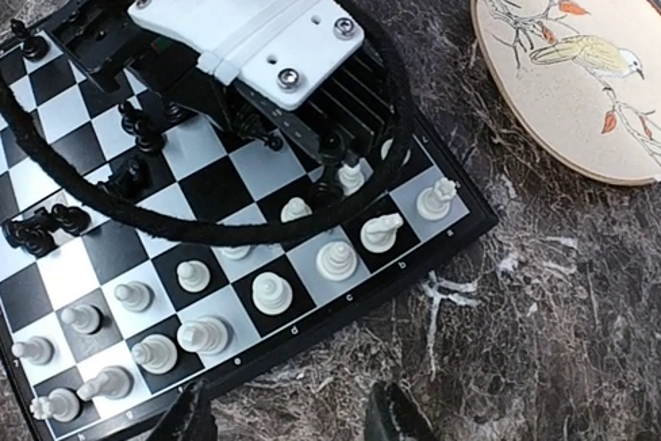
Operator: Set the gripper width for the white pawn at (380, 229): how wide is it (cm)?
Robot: approximately 1.8 cm
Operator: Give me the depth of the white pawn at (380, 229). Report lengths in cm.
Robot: approximately 22.3 cm
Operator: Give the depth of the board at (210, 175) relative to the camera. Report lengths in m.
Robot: approximately 0.248 m
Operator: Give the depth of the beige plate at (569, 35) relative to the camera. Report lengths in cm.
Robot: approximately 28.9 cm
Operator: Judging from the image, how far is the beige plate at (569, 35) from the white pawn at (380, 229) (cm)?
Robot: approximately 21.6 cm
